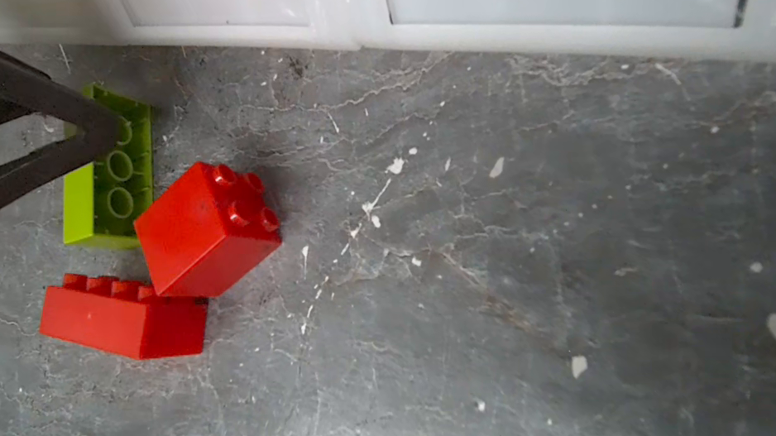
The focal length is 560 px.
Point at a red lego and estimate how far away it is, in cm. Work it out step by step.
Pixel: (207, 230)
Edge pixels: (169, 188), (243, 275)
Span in pixels = sqrt((243 - 169)**2 + (275 - 188)**2) = 114 px
Real span ~ 4.1 cm
Distance = focal length * real span / span in pixels = 560 * 4.1 / 114 = 20.1 cm
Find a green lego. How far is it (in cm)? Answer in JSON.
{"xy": [112, 185], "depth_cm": 24.0}
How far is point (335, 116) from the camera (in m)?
0.215
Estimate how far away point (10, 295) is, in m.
0.296
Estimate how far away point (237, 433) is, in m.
0.216
